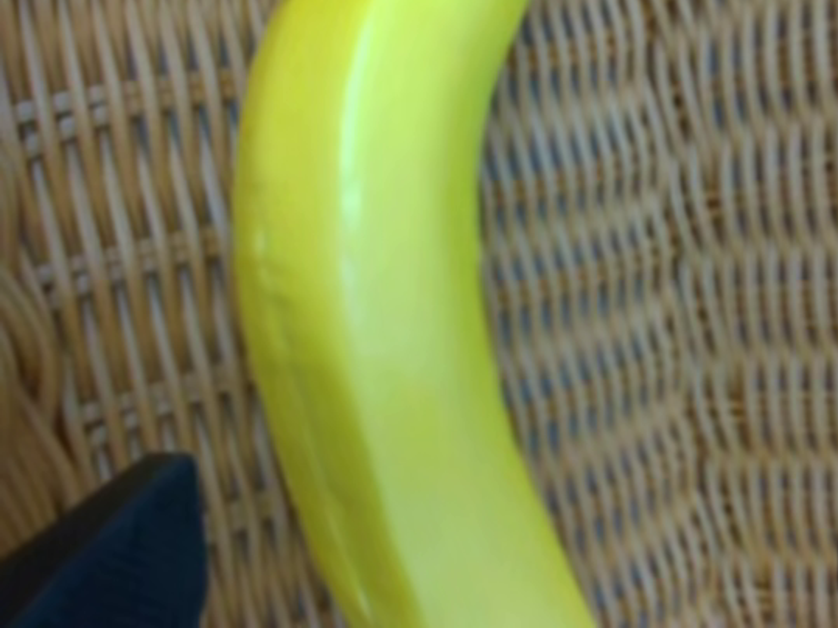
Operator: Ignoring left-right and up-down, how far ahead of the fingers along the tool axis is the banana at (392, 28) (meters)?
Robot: About 0.034 meters
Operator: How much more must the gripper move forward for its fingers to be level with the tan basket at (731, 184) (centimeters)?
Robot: About 8.7 centimeters
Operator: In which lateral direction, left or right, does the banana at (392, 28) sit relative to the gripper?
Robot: Left
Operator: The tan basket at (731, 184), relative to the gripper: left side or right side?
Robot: Right
